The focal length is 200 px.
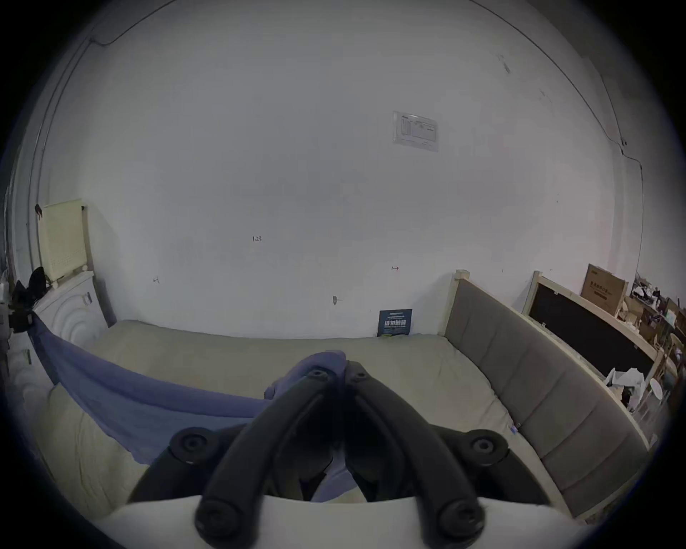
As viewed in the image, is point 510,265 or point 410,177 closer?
point 410,177

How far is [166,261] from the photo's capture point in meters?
0.76

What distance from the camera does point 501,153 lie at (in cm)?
76.1

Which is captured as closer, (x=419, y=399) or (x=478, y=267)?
(x=419, y=399)

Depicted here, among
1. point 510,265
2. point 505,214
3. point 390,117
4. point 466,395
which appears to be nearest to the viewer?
point 466,395

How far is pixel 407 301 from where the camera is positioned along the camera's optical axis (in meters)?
0.98

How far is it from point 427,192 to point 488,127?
0.59 metres

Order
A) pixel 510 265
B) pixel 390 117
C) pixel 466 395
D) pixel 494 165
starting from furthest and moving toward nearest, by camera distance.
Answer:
pixel 510 265 → pixel 494 165 → pixel 390 117 → pixel 466 395

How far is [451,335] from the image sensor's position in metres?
0.88

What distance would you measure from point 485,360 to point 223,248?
1.18 m

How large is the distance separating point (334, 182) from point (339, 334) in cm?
70.6

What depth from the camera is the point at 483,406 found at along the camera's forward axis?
18.92 inches

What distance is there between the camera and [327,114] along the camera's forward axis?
658 mm

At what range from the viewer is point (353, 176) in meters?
0.76

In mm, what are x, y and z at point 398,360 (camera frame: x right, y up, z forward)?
(236, -361, 794)

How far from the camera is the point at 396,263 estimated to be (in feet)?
2.97

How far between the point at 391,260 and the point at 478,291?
415 millimetres

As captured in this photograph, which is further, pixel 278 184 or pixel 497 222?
pixel 497 222

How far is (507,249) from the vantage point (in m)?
0.96

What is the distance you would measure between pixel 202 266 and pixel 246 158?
0.52 meters

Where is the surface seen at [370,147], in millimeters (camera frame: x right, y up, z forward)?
(113, 523, 723)

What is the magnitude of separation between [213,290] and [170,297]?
0.985 ft

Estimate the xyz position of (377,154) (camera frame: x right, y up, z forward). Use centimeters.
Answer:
(14.3, 49.6, 73.8)
